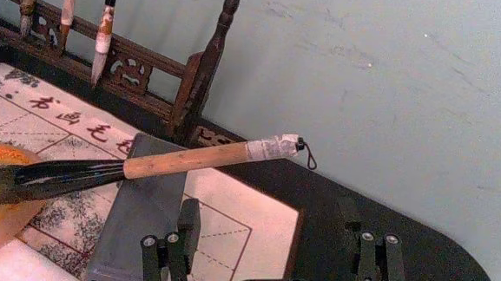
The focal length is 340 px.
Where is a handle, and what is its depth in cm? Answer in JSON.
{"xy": [280, 146], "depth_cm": 21.1}
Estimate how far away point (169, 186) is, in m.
0.242
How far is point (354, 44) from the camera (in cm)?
38.0
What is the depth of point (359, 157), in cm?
42.5
